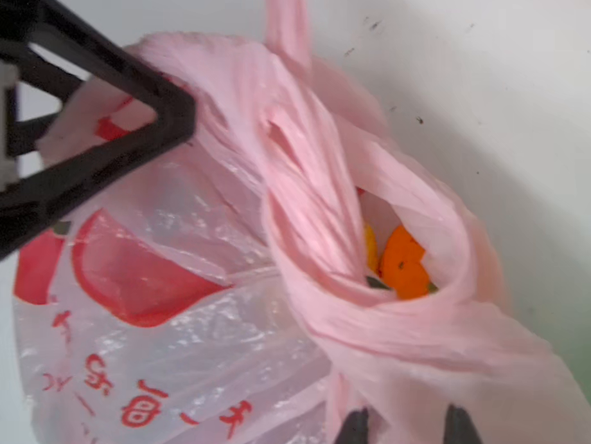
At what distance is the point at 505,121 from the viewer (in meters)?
0.323

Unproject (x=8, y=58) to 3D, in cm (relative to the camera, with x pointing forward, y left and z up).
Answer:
(12.0, 6.5, 3.7)

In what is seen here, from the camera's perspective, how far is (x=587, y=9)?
0.360 m

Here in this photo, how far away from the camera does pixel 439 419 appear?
0.364 ft

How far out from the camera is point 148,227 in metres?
0.182

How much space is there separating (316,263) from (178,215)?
6.8cm

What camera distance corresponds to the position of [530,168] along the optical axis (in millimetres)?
306

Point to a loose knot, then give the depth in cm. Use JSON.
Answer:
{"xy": [326, 231], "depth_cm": 13.7}

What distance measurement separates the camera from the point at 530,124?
1.051 ft

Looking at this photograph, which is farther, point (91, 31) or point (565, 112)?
point (565, 112)

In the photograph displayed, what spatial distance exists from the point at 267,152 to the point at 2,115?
6.5 cm

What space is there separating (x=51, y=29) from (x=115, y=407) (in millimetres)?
121

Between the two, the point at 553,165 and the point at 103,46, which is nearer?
the point at 103,46

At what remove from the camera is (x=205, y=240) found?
180 mm

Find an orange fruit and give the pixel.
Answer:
[404, 265]

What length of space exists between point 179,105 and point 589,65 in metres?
0.363

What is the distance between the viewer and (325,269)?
136mm

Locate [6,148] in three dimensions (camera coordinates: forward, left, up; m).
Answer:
(0.126, 0.067, 0.018)

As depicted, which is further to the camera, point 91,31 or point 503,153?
point 503,153
